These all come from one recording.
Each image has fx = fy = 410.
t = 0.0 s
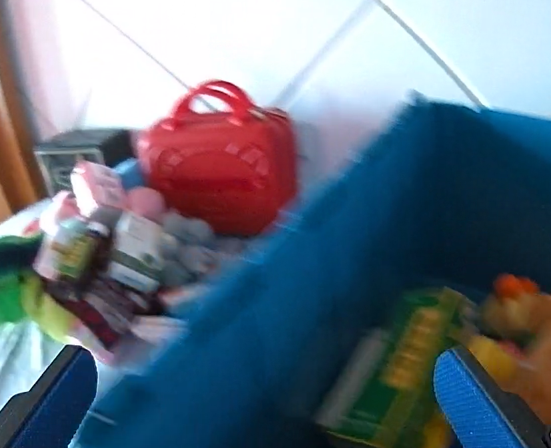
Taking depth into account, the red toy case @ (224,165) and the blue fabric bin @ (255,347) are 51.9 cm apart.
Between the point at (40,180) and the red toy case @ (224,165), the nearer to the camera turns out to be the red toy case @ (224,165).
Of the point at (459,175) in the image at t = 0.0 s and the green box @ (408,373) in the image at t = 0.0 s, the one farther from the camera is the point at (459,175) in the image at t = 0.0 s.
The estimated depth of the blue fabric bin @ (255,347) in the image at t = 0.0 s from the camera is 26.4 cm.
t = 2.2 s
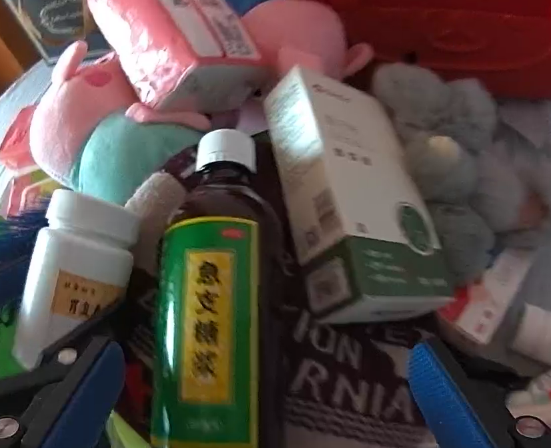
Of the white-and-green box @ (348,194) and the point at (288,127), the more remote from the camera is the point at (288,127).
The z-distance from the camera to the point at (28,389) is 11.5 cm.
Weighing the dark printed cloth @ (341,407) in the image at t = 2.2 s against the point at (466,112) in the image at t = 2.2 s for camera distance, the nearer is the dark printed cloth @ (341,407) in the image at t = 2.2 s.
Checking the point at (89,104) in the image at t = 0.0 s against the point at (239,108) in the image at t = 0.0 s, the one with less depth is the point at (239,108) in the image at t = 0.0 s.
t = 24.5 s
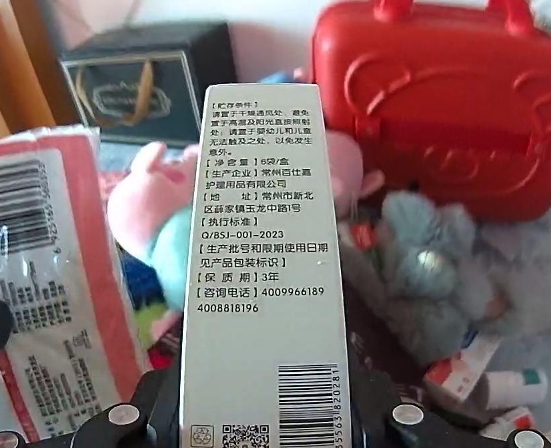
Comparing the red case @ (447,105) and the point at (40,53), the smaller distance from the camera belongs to the red case @ (447,105).
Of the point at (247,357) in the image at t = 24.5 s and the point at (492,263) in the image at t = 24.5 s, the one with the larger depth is the point at (492,263) in the image at t = 24.5 s.
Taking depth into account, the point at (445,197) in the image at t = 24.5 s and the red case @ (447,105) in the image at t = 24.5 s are 11.2 cm apart.
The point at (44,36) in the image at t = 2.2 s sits 50.8 cm from the camera.
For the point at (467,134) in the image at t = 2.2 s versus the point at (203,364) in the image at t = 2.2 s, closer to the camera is the point at (203,364) in the image at t = 2.2 s.
